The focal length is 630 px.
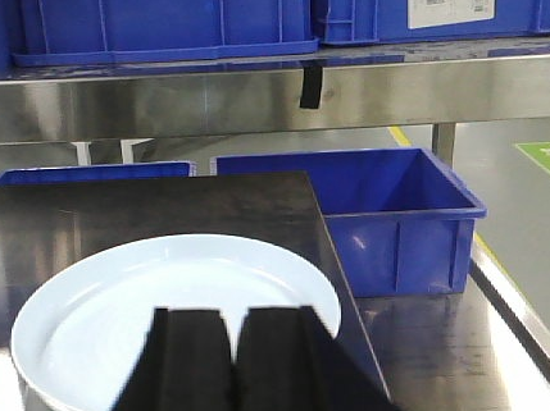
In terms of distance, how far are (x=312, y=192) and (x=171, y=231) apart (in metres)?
0.14

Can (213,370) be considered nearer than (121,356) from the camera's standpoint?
Yes

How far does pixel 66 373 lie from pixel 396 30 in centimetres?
57.9

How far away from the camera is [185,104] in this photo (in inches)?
22.92

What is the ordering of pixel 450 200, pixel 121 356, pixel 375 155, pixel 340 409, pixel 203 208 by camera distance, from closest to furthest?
pixel 340 409 → pixel 121 356 → pixel 203 208 → pixel 450 200 → pixel 375 155

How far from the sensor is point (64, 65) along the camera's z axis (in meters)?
0.72

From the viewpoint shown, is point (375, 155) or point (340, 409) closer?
point (340, 409)

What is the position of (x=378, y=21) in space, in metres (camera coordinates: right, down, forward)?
(0.123, -0.221, 0.762)

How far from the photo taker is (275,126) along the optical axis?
1.975 ft

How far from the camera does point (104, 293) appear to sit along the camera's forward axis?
0.42m

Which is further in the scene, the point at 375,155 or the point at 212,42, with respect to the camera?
the point at 375,155

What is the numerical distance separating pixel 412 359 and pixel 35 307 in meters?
0.80

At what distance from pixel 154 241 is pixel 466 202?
0.88 meters

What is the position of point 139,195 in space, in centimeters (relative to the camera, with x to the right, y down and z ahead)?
(-12.5, -1.0, 58.1)

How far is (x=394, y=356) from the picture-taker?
1.07 meters

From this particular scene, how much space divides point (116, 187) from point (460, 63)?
336 millimetres

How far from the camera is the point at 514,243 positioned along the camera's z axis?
2090 mm

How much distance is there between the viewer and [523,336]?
109.1cm

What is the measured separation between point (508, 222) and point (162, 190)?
186.4 cm

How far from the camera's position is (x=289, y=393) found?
0.09 m

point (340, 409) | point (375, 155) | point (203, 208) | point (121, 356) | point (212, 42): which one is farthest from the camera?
point (375, 155)

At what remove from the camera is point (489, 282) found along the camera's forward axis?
1.22 metres

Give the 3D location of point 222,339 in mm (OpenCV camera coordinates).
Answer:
(-9, 22, 106)
